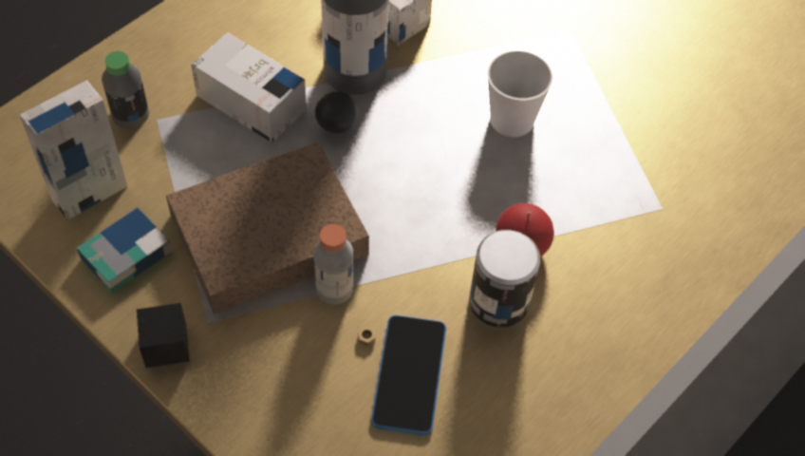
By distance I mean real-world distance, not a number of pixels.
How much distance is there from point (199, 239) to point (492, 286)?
0.36m

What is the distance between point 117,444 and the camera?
2.15 metres

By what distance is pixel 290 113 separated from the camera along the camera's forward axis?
1542 millimetres

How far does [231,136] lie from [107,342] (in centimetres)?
33.4

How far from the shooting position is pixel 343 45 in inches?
59.60

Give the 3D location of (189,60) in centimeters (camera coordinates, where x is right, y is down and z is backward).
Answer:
(-29.8, -23.4, -161.8)

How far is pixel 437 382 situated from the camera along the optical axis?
4.423 feet

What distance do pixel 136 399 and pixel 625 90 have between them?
1128mm

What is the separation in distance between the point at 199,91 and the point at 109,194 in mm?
194

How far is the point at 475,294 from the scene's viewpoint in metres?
1.37

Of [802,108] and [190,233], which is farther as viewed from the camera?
[802,108]

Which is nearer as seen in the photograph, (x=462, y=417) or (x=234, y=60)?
(x=462, y=417)

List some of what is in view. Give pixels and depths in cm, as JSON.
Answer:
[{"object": "bottle", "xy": [124, 91], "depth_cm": 148.7}, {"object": "phone", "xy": [409, 375], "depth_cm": 135.2}]

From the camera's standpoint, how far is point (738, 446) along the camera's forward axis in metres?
2.18

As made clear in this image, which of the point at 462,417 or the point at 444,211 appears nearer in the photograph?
the point at 462,417

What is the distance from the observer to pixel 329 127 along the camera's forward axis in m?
1.52

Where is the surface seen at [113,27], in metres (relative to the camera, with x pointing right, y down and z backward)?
(-0.679, -0.472, -2.716)

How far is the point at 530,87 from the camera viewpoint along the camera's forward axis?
1.56m
